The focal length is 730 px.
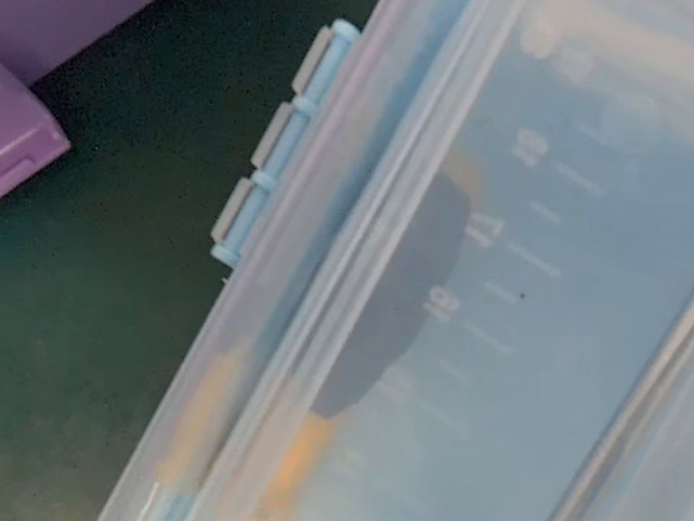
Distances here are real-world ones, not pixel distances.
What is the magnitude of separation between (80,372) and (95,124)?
0.228ft

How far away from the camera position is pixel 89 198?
21.6 centimetres

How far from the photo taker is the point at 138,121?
21.9 cm

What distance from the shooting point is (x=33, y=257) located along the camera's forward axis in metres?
0.21

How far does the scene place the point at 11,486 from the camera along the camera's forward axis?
0.21m

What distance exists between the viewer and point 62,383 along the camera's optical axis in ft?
0.69

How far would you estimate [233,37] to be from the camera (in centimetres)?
22.2

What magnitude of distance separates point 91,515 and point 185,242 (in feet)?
0.27

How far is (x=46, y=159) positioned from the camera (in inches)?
8.36

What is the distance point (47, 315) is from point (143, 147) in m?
0.06

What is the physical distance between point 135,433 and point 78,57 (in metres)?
0.11

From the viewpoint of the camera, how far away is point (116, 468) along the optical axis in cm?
20.9

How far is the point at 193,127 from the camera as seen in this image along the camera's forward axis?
22.0 cm

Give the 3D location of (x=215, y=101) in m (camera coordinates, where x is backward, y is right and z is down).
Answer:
(-0.221, -0.040, -0.043)

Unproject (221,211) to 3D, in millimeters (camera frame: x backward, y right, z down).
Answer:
(-217, -38, -13)

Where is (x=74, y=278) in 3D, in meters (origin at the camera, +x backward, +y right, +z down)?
(-0.214, -0.083, 0.006)
